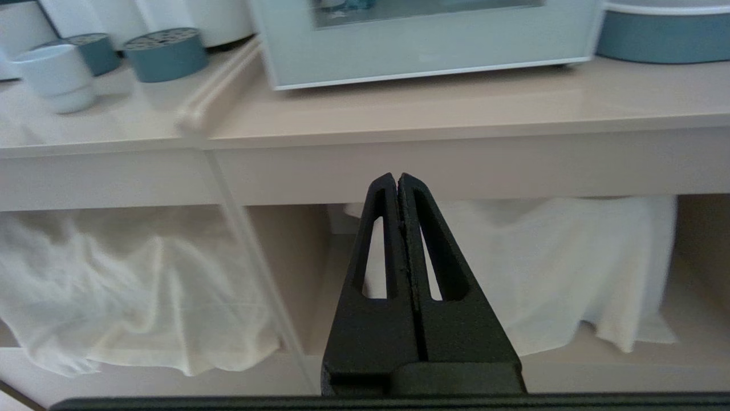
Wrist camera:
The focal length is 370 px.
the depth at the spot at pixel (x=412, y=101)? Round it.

42 centimetres

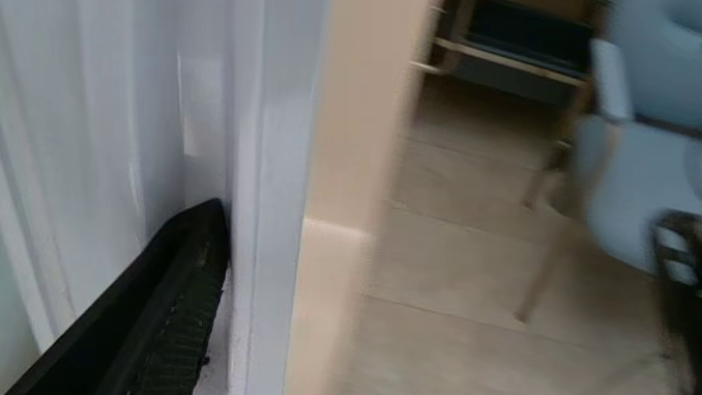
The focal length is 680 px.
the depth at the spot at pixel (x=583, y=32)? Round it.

221 centimetres

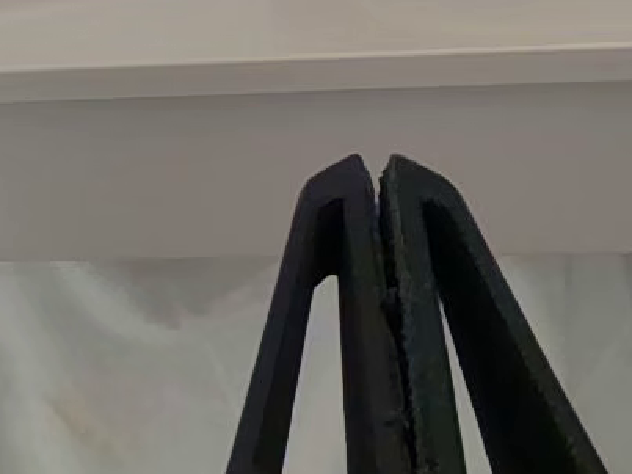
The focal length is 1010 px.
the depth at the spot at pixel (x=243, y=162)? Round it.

40 centimetres

